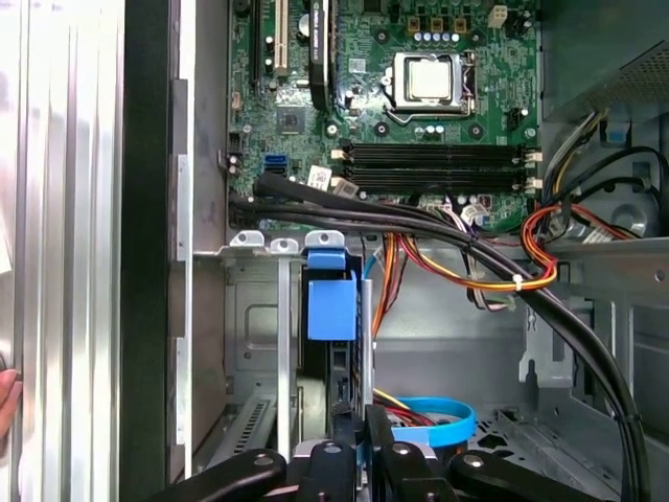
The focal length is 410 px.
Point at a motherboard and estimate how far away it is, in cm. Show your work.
Position in the image: (387, 99)
Edge pixels: (229, 110), (538, 115)
Span in the image = sqrt((538 - 229)^2 + (115 - 110)^2) = 309 px
Physical span ≈ 24.4 cm
Depth = focal length * physical span / span in the image = 410 * 24.4 / 309 = 32.4 cm
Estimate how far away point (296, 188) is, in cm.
25.2
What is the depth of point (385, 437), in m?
0.124
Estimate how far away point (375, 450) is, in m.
0.116
